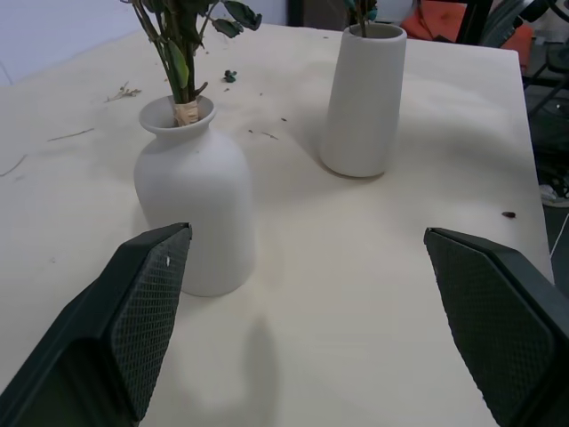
<question>Find the depth of the point at (516, 234). (in cm) Tell me briefly.</question>
<answer>I'd estimate 32.2 centimeters.</answer>
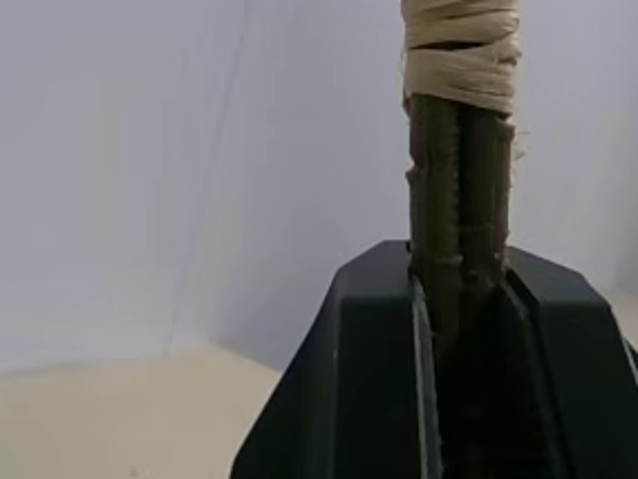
<question>Find the depth of the point at (518, 276). (in cm) Tell me briefly.</question>
<answer>I'd estimate 8.1 centimeters.</answer>
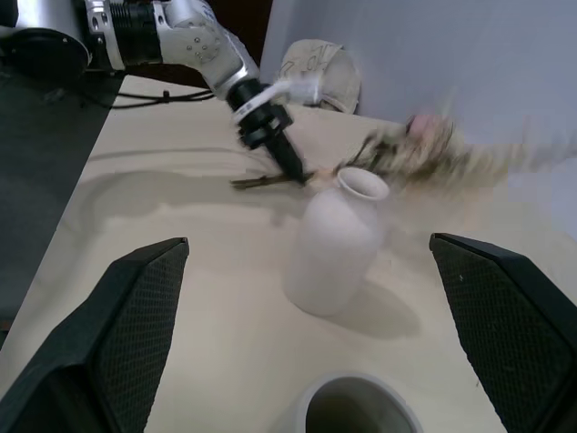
<question>Find the depth of the point at (264, 175). (in cm) Tell me briefly.</question>
<answer>I'd estimate 51.0 centimeters.</answer>
